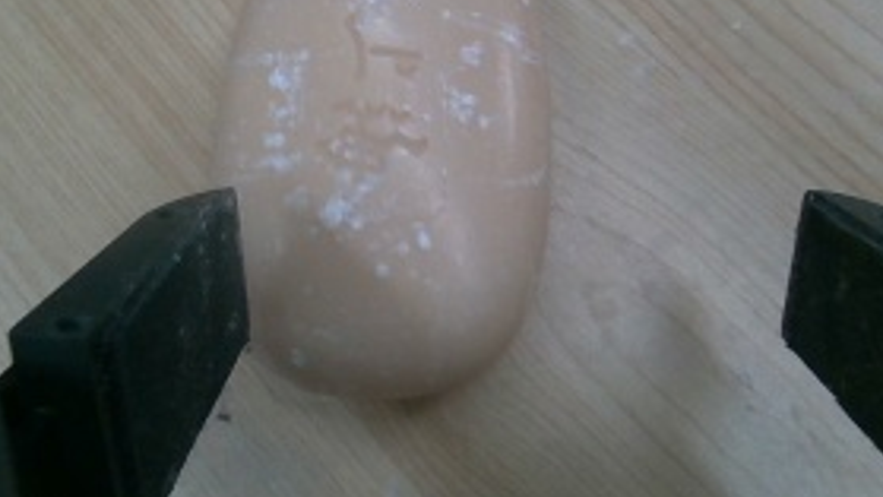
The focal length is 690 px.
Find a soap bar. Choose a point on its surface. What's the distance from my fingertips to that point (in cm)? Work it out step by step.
Where the fingertips would meet: pixel (515, 229), depth: about 11.2 cm
Soap bar: pixel (384, 137), depth: about 10.8 cm
Forward = object depth - fingertip depth = 10.8 - 11.2 = -0.4 cm
Right of the fingertips: about -2.1 cm
Down from the fingertips: about -1.5 cm
Total distance = sqrt(forward^2 + right^2 + down^2) = sqrt((-0.4)^2 + (-2.1)^2 + (-1.5)^2) = 2.6 cm
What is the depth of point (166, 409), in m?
0.072
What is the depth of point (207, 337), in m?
0.082
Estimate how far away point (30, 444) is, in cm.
6.3
